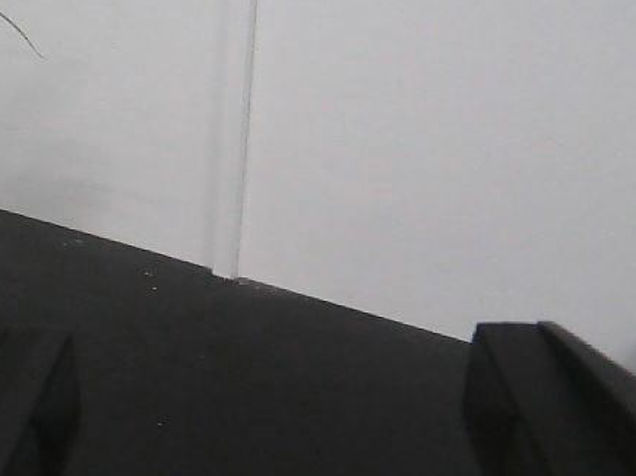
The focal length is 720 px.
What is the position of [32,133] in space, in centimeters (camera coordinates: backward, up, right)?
(-89.0, 13.2, -36.1)

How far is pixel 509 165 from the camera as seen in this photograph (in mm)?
666

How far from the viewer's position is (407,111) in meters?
0.690

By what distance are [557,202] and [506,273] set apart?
8.4 cm

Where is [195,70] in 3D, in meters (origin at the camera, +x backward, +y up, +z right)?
(-0.771, 0.183, -0.134)

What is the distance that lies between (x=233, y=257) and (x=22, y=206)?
0.323 meters

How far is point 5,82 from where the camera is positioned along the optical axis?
0.887 m

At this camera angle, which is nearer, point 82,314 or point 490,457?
point 490,457

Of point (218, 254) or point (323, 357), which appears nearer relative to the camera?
point (323, 357)

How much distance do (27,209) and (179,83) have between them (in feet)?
0.991

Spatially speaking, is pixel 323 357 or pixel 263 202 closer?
pixel 323 357

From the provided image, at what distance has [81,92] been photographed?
842 millimetres

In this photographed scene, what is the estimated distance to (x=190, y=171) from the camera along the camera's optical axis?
2.650 ft

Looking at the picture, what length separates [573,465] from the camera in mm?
86

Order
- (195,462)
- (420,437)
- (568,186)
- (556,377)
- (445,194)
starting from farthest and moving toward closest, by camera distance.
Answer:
(445,194)
(568,186)
(420,437)
(195,462)
(556,377)

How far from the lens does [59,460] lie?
0.348ft

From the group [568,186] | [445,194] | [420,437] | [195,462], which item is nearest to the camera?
[195,462]

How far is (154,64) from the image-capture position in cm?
79.0

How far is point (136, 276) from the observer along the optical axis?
0.788 meters

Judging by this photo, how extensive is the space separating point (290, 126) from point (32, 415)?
0.665 metres

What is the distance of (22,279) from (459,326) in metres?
0.450

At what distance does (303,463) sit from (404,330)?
0.244m

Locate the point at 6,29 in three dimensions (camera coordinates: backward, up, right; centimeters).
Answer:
(-86.4, 25.9, -38.7)
